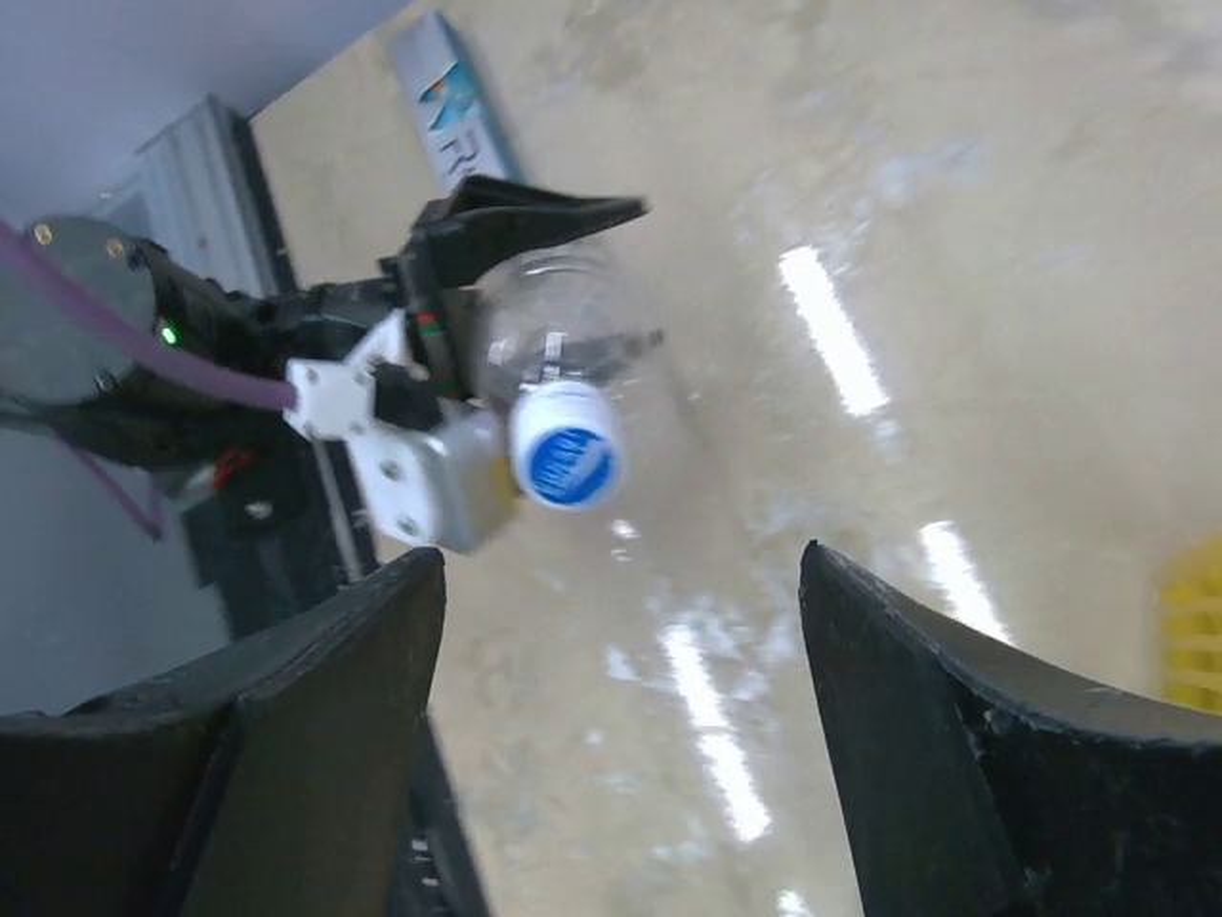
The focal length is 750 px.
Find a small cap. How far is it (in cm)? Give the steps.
Pixel: (566, 440)
Opposite edges: (567, 381), (567, 509)
Size in the image = 509 − 381 = 128 px
True size ≈ 3.8 cm
Depth = focal length × true size ÷ size in the image = 750 × 3.8 ÷ 128 = 22.3 cm
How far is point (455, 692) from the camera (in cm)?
50.5
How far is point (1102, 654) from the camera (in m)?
0.38
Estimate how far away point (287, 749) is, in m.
0.08
